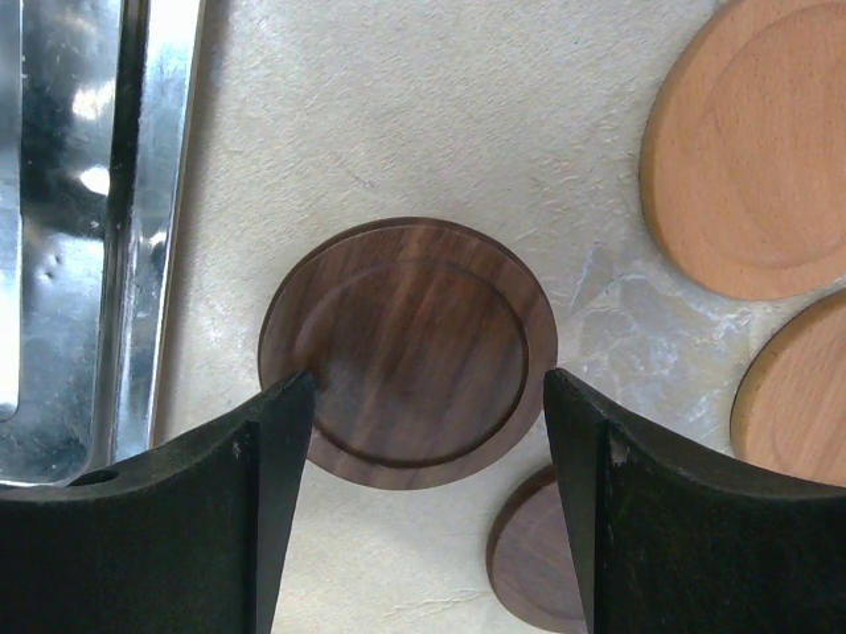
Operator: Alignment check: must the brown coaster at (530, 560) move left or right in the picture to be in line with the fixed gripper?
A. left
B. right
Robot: A. left
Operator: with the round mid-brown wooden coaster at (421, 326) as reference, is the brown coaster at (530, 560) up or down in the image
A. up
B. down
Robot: B. down
